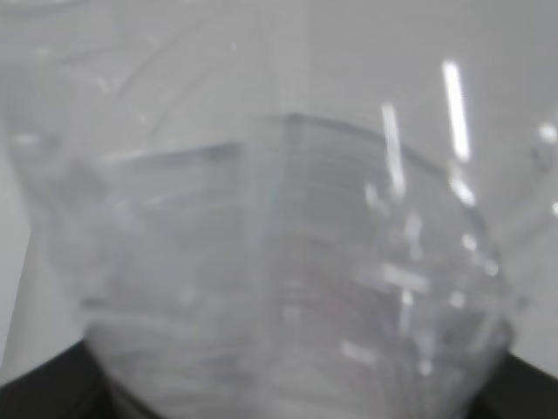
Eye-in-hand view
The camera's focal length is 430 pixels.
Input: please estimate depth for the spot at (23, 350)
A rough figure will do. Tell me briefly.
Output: Maybe 382 mm.
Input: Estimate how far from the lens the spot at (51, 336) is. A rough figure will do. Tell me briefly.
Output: Approximately 387 mm.
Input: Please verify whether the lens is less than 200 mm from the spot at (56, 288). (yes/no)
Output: no
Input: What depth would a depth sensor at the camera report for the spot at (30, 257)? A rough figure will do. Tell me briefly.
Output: Maybe 402 mm.
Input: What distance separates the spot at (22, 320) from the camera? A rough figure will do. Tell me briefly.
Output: Its depth is about 386 mm.
